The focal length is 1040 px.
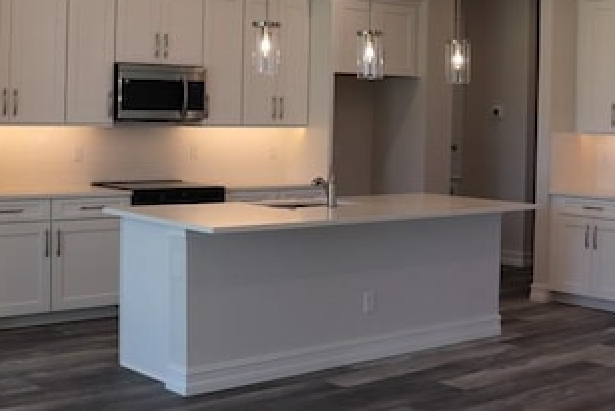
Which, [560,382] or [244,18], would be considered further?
[244,18]

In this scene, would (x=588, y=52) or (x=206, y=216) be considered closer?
(x=206, y=216)

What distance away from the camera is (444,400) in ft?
17.3

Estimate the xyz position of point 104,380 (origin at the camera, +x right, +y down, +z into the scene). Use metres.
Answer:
(-1.05, 0.90, 5.62)

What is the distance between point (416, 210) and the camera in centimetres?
591

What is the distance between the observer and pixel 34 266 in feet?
22.3

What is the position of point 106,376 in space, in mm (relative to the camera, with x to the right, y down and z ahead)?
(-1051, 895, 5700)

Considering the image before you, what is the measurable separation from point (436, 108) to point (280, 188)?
1800 mm

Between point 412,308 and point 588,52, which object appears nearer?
point 412,308

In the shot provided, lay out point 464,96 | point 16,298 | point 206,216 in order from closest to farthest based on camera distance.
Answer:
1. point 206,216
2. point 16,298
3. point 464,96

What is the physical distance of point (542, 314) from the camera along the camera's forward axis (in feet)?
24.4

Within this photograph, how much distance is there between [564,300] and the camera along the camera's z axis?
788cm

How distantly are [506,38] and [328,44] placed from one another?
7.37 ft

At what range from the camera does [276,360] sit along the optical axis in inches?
223

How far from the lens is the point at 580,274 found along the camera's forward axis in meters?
7.68

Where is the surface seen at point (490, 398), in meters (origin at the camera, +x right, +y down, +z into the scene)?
(0.93, 0.98, 5.29)

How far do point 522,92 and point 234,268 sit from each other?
4763 mm

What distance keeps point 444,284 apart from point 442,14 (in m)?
3.23

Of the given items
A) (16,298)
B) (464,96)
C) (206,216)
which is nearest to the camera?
(206,216)

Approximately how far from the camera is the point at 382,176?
365 inches

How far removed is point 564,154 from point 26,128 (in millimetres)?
3969

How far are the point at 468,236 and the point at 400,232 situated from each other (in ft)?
2.00

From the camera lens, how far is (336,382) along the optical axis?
18.3ft
